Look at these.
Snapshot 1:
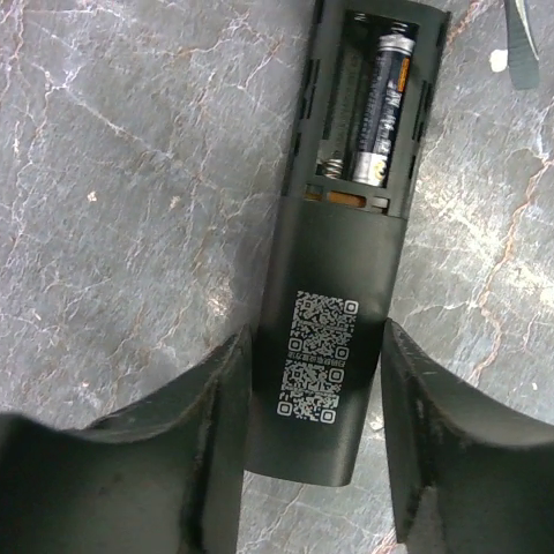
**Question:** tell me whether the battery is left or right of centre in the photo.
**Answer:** right

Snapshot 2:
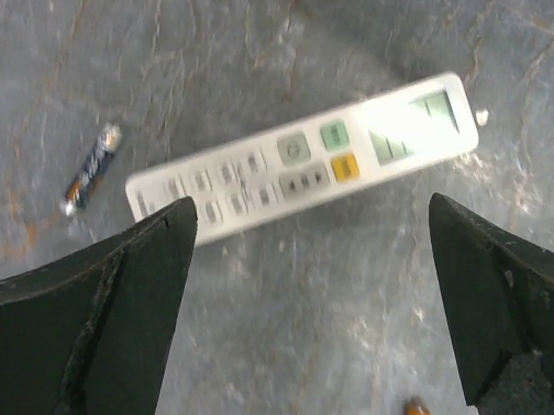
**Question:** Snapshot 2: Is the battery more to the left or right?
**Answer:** left

